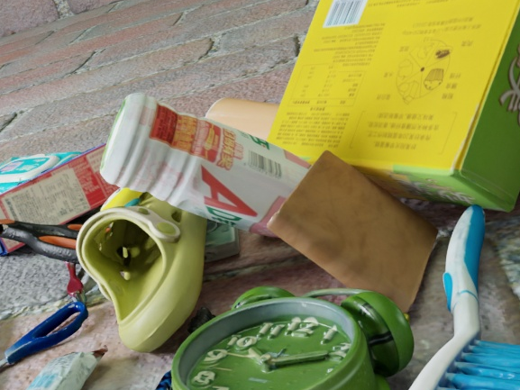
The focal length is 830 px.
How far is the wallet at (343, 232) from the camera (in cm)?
54.8
